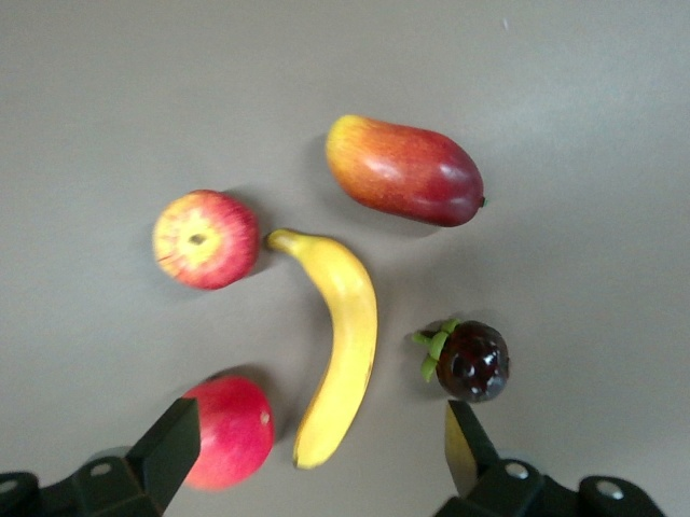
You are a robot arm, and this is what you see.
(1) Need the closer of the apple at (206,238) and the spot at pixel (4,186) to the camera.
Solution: apple at (206,238)
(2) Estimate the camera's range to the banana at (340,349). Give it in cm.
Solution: 31.5
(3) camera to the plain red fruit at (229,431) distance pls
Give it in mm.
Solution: 287
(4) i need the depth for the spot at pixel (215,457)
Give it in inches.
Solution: 11.2
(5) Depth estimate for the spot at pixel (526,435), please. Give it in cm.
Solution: 36.5
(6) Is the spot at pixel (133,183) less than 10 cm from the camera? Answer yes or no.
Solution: No
